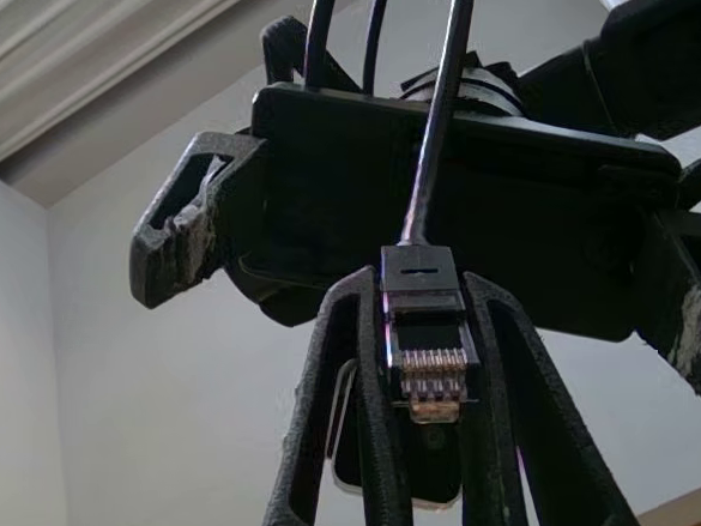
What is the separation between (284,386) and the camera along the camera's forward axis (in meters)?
2.097

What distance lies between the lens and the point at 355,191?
0.205 m

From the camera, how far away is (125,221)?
8.823 feet

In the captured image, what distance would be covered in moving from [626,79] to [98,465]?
217.9 centimetres

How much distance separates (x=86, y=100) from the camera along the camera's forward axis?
2732 millimetres

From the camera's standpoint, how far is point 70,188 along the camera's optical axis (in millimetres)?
2948

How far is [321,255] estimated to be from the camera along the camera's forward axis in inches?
8.32

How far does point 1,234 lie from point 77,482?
0.912 m

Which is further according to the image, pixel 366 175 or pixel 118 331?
pixel 118 331

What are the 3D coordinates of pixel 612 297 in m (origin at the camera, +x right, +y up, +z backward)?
(0.069, -0.009, -0.203)

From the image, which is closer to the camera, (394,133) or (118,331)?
(394,133)

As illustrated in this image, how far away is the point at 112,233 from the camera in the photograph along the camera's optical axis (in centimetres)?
272.3

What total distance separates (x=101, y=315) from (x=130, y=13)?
988mm

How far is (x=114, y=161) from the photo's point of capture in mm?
2909

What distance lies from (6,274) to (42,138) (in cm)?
54.0

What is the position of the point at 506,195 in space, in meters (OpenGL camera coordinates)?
(0.040, 0.017, -0.201)

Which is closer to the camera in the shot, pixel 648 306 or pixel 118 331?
pixel 648 306

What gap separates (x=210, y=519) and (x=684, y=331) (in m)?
2.025

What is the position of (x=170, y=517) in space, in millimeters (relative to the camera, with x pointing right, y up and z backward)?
(-496, -701, -2084)

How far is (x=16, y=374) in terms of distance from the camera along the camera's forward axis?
2350 millimetres

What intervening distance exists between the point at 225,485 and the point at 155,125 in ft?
4.646
